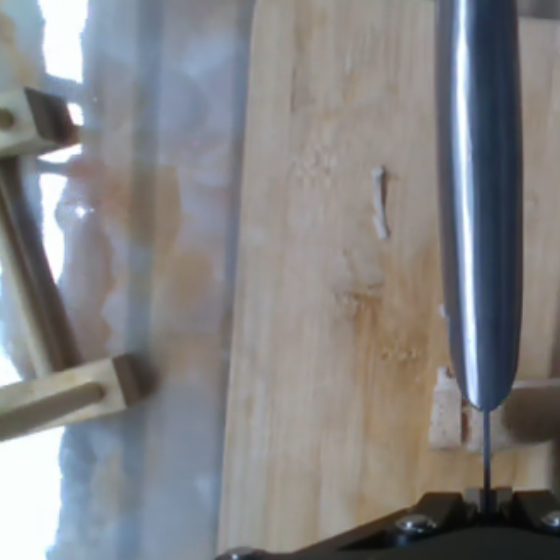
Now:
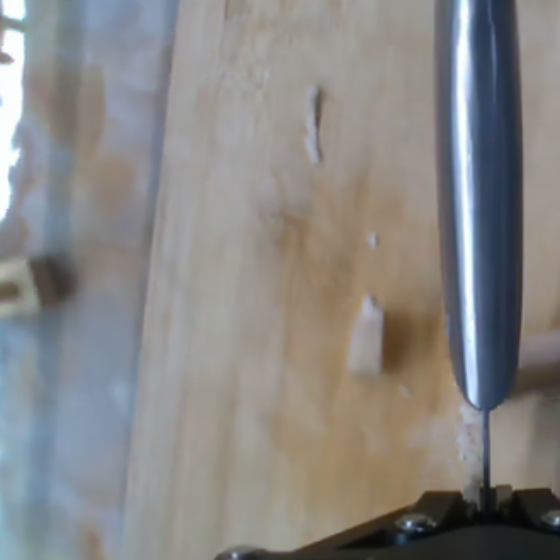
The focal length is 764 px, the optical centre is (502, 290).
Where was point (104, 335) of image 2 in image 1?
[186, 426]
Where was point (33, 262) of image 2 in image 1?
[116, 360]
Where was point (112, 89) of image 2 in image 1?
[186, 188]
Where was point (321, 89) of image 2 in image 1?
[385, 169]
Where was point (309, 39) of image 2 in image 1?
[371, 124]
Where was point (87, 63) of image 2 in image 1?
[161, 166]
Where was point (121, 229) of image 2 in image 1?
[199, 321]
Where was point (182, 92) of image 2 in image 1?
[254, 184]
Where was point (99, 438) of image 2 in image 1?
[184, 530]
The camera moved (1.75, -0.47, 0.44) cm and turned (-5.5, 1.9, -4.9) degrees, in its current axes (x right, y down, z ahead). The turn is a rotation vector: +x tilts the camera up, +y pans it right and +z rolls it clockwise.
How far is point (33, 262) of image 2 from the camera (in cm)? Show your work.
Match in image 1: (116, 360)
Lens distortion: small
With the camera's turn undone = (116, 360) rotated by (5.5, -1.9, 4.9) degrees = (83, 252)
Parallax in x = 83 - 33 = 50 px
Pixels from centre = 83 - 502 = -419 px
Depth = (focal length × move right - pixels from centre × move ahead) / parallax = (764 × 1.75 - (-419) × 0.44) / 50 = (1337 - (-184.36)) / 50 = 1521.36 / 50 = 30.4 cm
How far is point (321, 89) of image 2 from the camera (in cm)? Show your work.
Match in image 1: (385, 169)
Lens distortion: small
With the camera's turn undone = (385, 169) rotated by (5.5, -1.9, 4.9) degrees = (370, 81)
Parallax in x = 370 - 321 = 49 px
Pixels from centre = 370 - 502 = -132 px
Depth = (focal length × move right - pixels from centre × move ahead) / parallax = (764 × 1.75 - (-132) × 0.44) / 49 = (1337 - (-58.08)) / 49 = 1395.08 / 49 = 28.5 cm
